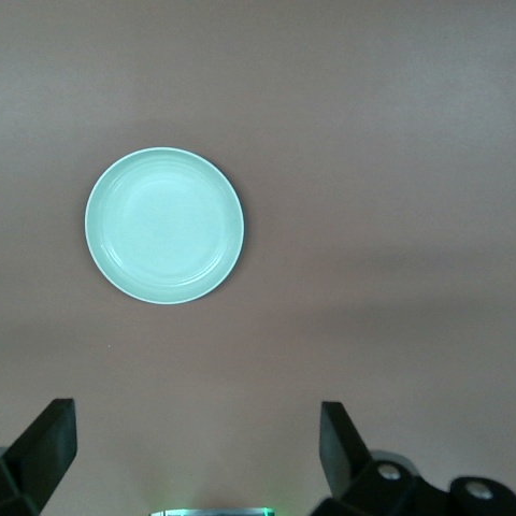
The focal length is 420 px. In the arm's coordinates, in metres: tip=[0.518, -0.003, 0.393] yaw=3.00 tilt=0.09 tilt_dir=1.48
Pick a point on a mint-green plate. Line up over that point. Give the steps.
Mint-green plate: pixel (163, 212)
Going straight down, the gripper lands at: (216, 244)
Error right in the picture ≈ -0.068 m
Error up in the picture ≈ 0.043 m
Picture right, in the arm's axes = (cos(yaw), sin(yaw)) = (cos(3.00), sin(3.00)) = (-0.990, 0.141)
Picture up, in the arm's axes = (-sin(yaw), cos(yaw)) = (-0.141, -0.990)
Move = error right * picture right + error up * picture up = -0.068 * (-0.990, 0.141) + 0.043 * (-0.141, -0.990) = (0.061, -0.052) m
New position = tip + move = (0.518, -0.003) + (0.061, -0.052) = (0.579, -0.055) m
Distance to move = sqrt(0.061^2 + (-0.052)^2) = 0.080 m
Already lined up (within 0.02 m)? 0.080 >= 0.02, so no
